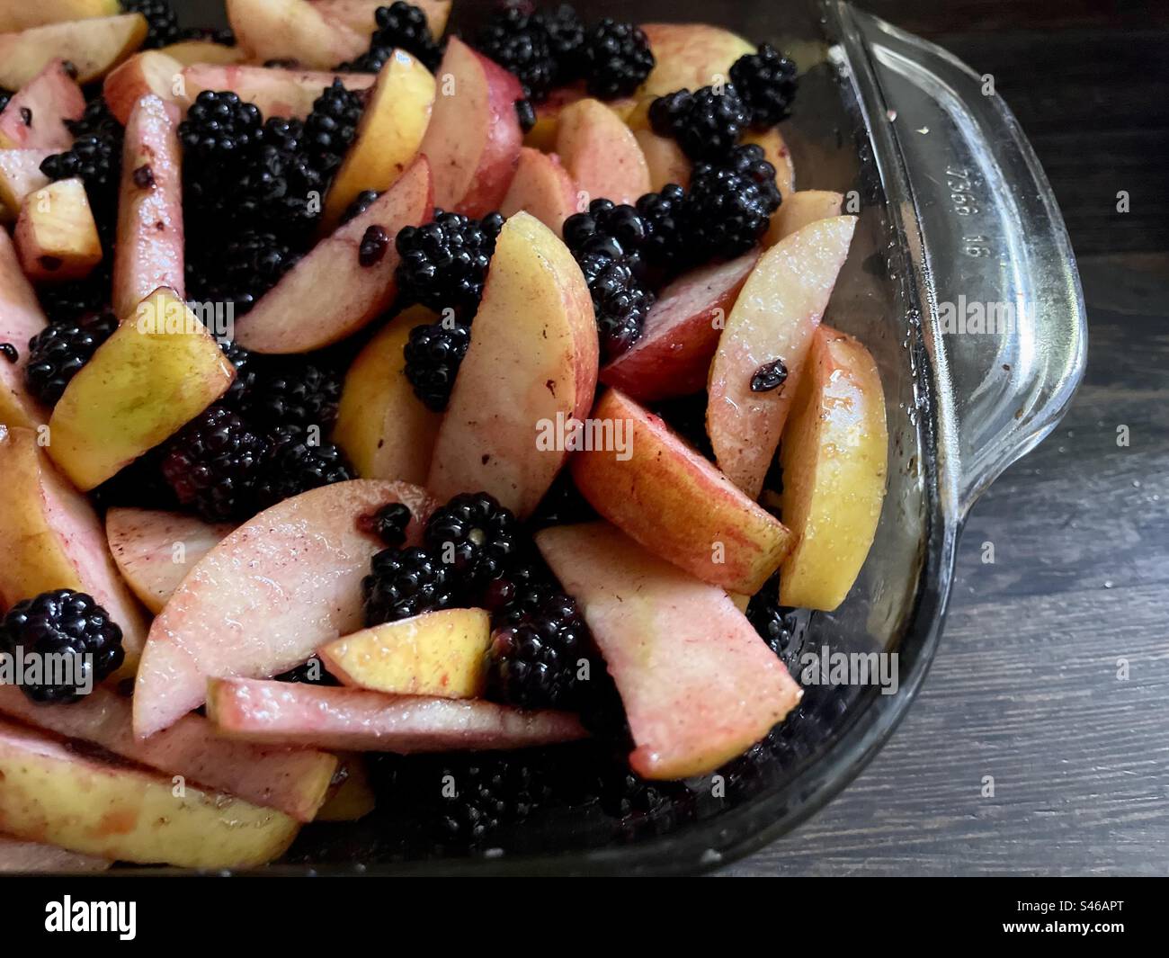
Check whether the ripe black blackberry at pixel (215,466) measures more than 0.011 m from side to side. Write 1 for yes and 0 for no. 1
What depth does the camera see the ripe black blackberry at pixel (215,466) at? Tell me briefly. Somewhere near 0.289 m.
